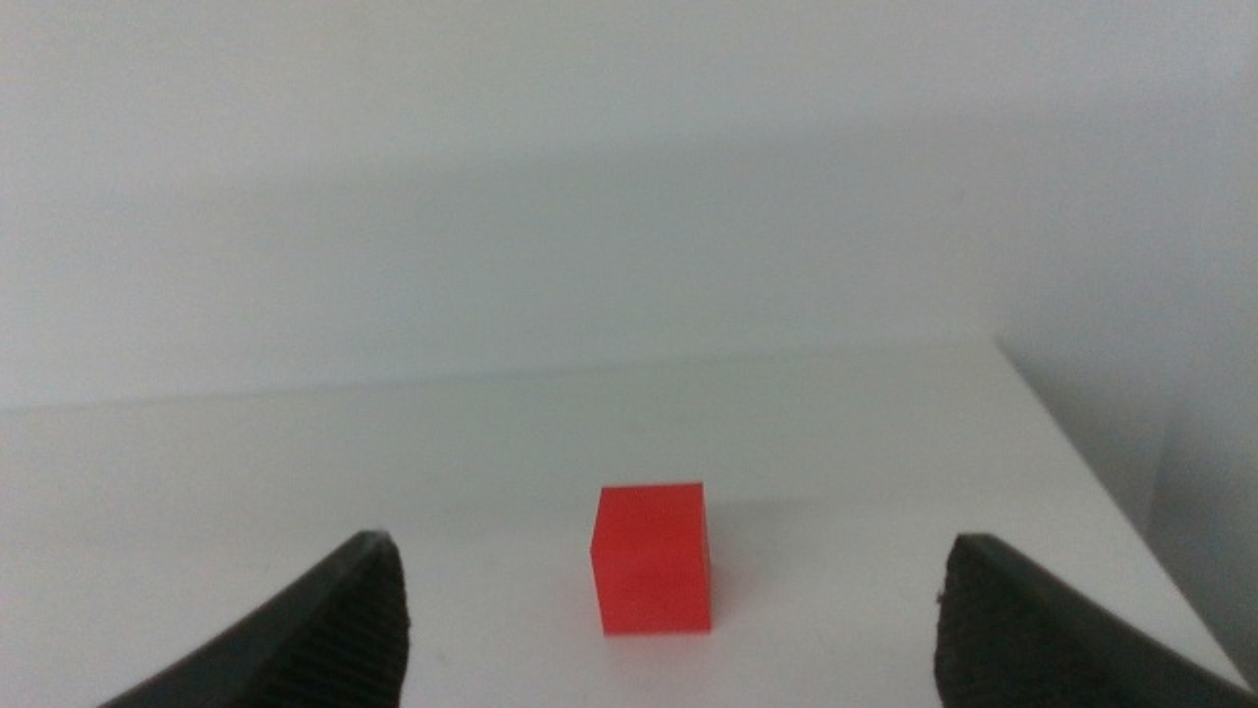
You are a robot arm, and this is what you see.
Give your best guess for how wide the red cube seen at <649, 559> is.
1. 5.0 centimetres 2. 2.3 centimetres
1
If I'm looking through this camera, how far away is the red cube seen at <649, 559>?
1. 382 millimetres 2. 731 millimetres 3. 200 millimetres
1
